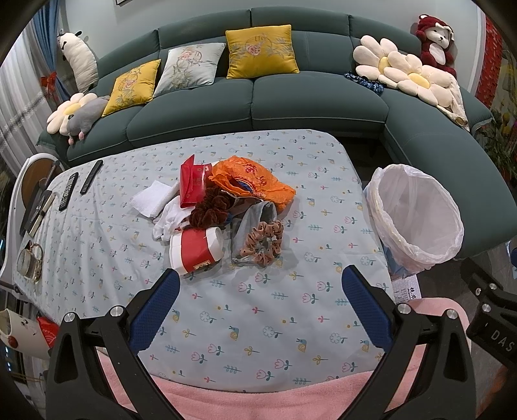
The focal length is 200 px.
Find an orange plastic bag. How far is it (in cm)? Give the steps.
Position in the image: (239, 175)
Endpoints: (216, 164), (290, 201)
Size in the image = √((290 − 216)² + (201 − 164)²) = 83 px
True size ≈ 15.4 cm
Depth = focal length × true size / size in the image = 200 × 15.4 / 83 = 37.1 cm
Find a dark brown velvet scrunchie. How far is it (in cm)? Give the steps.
Position in the image: (209, 213)
Endpoints: (200, 228), (223, 193)
Size in the image = √((223 − 200)² + (228 − 193)²) = 42 px
True size ≈ 7.0 cm
Depth = focal length × true size / size in the image = 200 × 7.0 / 42 = 33.3 cm
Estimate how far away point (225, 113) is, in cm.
82.4
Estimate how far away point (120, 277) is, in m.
0.297
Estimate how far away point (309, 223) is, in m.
0.342
